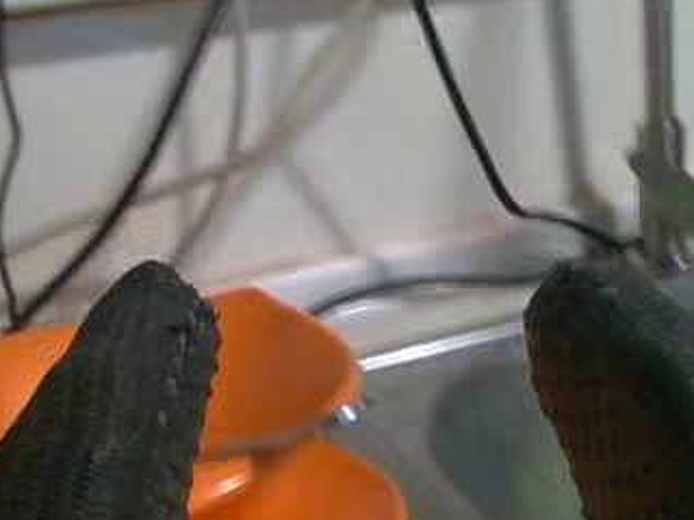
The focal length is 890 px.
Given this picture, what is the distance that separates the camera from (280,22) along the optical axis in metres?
0.482

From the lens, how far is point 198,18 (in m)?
0.457

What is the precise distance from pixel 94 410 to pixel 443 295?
467mm

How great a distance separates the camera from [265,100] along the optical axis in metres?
0.488

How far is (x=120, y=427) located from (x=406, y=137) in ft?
1.528

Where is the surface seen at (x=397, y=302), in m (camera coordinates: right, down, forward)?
(0.031, 0.025, 0.524)

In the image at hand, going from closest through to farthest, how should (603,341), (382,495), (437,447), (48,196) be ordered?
(603,341)
(382,495)
(437,447)
(48,196)

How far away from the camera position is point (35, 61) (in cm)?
43.4

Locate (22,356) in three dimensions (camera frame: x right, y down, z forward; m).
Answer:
(-0.136, 0.041, 0.361)

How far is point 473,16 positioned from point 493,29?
0.050ft

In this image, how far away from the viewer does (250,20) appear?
0.474m

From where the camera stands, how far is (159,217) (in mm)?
476

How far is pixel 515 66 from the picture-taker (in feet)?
1.772

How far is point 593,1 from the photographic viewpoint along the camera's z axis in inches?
21.70

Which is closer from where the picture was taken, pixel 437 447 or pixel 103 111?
pixel 437 447

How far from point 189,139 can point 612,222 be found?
277 millimetres

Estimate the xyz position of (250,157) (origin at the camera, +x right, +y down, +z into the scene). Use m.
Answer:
(-0.054, -0.059, 0.493)

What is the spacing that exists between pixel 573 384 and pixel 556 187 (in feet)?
1.613

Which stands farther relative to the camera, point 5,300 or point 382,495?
point 5,300

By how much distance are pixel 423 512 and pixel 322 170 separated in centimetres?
24.5

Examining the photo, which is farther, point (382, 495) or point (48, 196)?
point (48, 196)

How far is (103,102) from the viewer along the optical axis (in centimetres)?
44.9

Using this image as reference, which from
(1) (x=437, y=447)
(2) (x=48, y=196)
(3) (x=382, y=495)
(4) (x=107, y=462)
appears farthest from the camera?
(2) (x=48, y=196)
